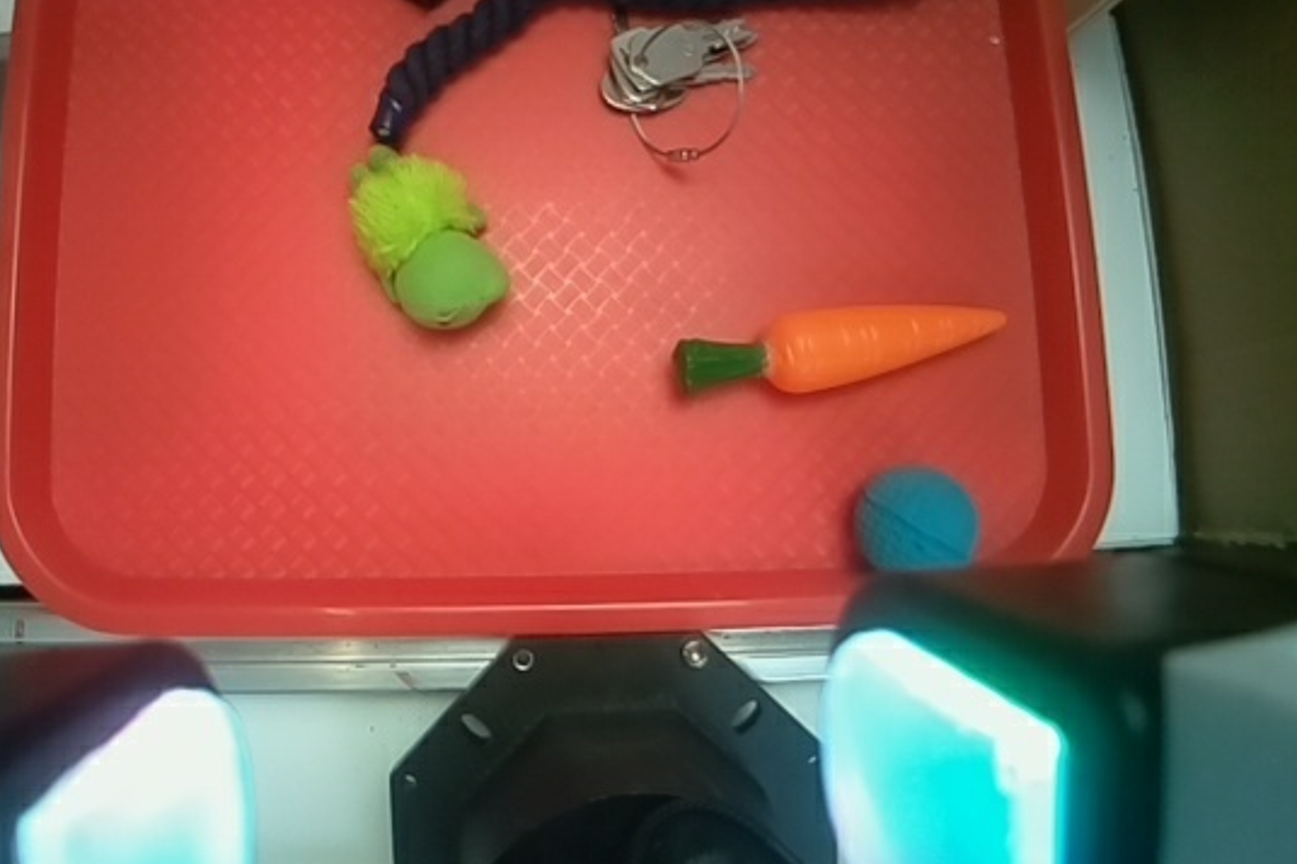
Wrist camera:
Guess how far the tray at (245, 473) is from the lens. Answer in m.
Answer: From the lens, the tray at (245, 473) is about 0.291 metres away.
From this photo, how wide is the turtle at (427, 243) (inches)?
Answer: To fit around the turtle at (427, 243), the fingers should spread 1.6 inches.
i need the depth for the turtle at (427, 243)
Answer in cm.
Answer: The estimated depth of the turtle at (427, 243) from the camera is 26.6 centimetres.
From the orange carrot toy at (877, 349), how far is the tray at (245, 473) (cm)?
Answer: Measured in 3D, the distance from the orange carrot toy at (877, 349) to the tray at (245, 473) is 23.3 centimetres.
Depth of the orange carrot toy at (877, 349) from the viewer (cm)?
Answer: Seen from the camera, the orange carrot toy at (877, 349) lies at a depth of 28.4 centimetres.
